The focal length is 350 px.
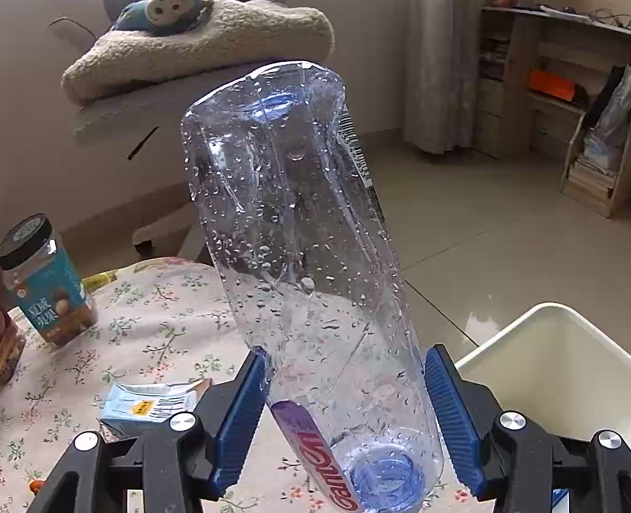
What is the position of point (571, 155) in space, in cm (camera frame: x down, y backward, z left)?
(-40.3, -102.1, -96.2)

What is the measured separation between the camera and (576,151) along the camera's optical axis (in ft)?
3.29

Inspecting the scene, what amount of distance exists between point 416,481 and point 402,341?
6.2cm

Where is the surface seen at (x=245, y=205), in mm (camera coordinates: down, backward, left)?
(-15, -100, 21)

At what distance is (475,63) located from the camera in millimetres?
1187

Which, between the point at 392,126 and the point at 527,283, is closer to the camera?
the point at 527,283

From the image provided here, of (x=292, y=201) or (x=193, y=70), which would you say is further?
(x=193, y=70)

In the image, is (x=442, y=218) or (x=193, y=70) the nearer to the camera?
(x=193, y=70)

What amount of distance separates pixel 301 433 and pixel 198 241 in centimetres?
82.5

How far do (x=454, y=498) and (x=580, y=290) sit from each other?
0.76m

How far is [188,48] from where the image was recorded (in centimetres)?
50.3

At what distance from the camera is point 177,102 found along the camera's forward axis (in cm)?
54.9

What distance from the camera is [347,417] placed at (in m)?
0.11

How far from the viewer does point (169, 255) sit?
100.6cm

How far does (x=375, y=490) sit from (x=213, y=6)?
0.78 m

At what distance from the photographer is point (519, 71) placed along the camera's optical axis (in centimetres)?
117.4

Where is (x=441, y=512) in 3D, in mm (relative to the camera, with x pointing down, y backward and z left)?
(194, -197, -91)

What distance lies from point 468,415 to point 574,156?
1404mm

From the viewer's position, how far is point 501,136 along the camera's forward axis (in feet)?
4.36

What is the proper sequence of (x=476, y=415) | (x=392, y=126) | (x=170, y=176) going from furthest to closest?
(x=392, y=126) > (x=170, y=176) > (x=476, y=415)

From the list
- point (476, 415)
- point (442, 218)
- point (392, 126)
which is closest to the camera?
point (476, 415)

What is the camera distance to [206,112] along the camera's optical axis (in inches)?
3.89

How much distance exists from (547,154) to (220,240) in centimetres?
185.6
